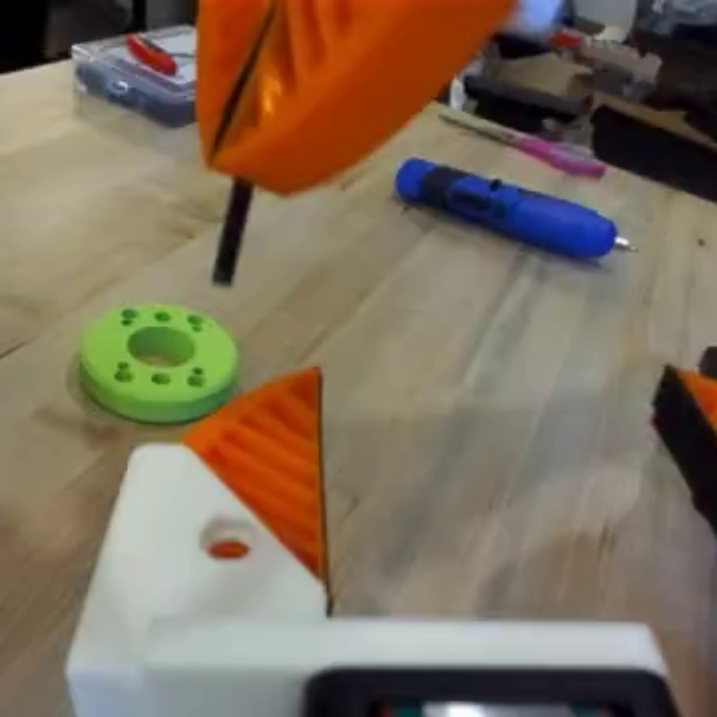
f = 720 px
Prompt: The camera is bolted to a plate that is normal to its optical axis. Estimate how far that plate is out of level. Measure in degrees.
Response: 55 deg

